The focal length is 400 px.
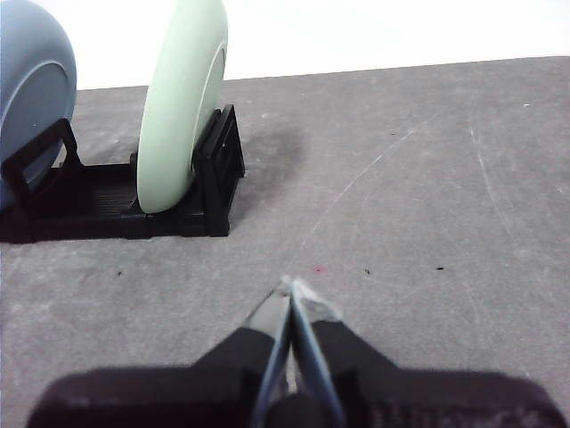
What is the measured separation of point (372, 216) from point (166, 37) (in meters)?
0.22

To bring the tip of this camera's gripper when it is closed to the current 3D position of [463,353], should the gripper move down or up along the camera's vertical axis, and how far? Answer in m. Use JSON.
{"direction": "down", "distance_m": 0.057}

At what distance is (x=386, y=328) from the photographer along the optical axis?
0.26 metres

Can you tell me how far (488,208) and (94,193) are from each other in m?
0.39

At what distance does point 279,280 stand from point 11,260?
238 millimetres

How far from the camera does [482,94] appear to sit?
576 mm

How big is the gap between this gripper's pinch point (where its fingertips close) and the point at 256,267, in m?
0.18

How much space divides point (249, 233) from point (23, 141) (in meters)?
0.21

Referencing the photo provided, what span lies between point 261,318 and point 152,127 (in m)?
0.20

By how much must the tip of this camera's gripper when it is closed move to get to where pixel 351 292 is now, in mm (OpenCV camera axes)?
(42, 31, 151)

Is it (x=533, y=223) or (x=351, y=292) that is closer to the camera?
(x=351, y=292)

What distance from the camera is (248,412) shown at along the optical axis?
64mm

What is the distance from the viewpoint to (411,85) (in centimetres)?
63.5

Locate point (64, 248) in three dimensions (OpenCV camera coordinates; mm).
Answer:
(-201, 31, 357)

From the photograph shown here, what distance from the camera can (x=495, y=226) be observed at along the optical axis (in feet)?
1.09

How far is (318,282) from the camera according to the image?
297mm

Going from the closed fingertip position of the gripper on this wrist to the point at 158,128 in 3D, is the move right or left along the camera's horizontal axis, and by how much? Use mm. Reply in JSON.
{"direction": "left", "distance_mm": 87}

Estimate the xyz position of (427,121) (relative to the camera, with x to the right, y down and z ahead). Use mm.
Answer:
(174, -117, 516)

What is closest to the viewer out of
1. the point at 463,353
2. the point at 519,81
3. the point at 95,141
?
the point at 463,353

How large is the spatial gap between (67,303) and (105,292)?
1.06 inches

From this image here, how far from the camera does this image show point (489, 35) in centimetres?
68.5

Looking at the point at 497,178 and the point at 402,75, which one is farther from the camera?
the point at 402,75

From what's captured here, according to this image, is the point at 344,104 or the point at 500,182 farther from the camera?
the point at 344,104

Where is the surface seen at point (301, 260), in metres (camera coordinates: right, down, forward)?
(0.007, 0.038, 0.318)

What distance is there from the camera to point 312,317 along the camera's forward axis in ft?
0.33

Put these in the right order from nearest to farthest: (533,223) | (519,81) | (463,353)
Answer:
(463,353) < (533,223) < (519,81)

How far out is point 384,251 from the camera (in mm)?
318
